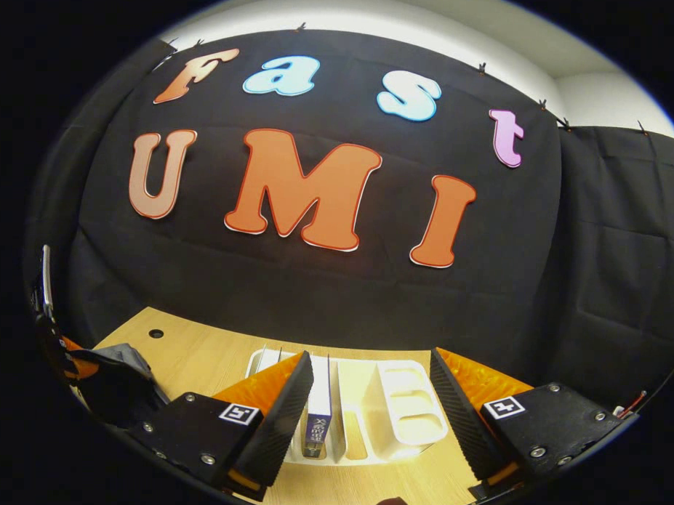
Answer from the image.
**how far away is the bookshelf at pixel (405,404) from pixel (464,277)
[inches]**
It comes to 20.7 in.

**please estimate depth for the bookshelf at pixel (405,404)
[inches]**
Roughly 12.3 in.

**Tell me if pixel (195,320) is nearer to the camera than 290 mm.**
nope

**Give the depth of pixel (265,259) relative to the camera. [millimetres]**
Pixel (265,259) sits about 629 mm away.

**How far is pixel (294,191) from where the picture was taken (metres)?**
0.569 m, roughly.

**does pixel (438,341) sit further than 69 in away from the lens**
nope

